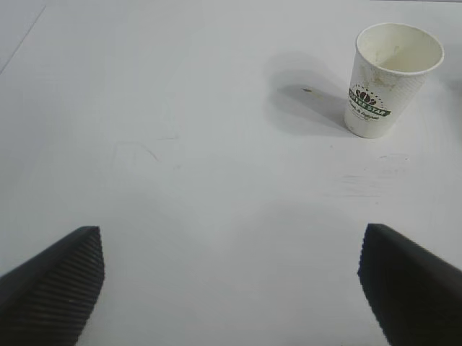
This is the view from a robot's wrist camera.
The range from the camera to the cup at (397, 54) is 423 millimetres.
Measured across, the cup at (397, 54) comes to 75 millimetres.
